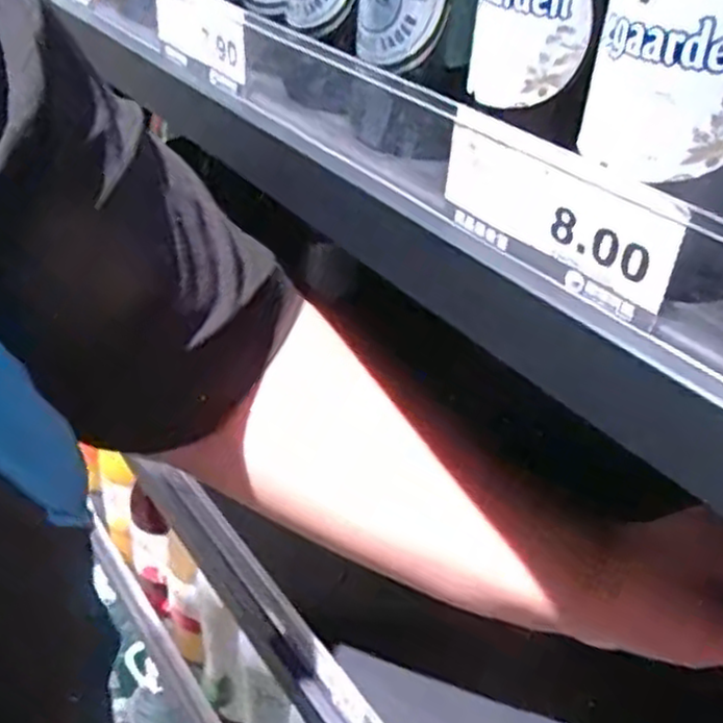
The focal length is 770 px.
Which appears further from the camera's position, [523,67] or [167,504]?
[167,504]

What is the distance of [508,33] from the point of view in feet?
0.838

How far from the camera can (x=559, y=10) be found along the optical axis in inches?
9.52

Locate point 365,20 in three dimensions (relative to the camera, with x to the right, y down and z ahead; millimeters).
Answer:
(1, -133, 303)

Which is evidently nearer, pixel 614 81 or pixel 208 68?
pixel 614 81

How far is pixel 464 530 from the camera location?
389 mm

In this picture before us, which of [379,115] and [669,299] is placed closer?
[669,299]

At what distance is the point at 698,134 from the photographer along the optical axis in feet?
0.673

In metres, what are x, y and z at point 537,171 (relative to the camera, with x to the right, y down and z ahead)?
(0.055, -0.059, 0.241)

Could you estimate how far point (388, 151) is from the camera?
298 mm

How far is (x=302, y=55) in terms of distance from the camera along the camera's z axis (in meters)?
0.319

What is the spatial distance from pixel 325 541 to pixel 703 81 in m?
0.304

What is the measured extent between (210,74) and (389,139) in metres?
0.142

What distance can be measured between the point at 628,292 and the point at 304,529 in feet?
0.822

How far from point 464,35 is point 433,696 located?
16.82 inches

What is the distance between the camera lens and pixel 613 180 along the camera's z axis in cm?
21.8

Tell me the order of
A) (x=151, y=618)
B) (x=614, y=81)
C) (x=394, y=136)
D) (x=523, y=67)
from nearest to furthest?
(x=614, y=81)
(x=523, y=67)
(x=394, y=136)
(x=151, y=618)

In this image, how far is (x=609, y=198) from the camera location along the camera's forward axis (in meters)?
0.221

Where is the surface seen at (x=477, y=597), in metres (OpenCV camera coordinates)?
(0.061, 0.124, 0.408)

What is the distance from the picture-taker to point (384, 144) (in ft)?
0.971

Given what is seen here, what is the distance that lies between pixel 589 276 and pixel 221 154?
0.671 ft

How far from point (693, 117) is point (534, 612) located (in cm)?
27.6

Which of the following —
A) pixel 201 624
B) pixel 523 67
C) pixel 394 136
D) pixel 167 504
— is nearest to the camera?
pixel 523 67
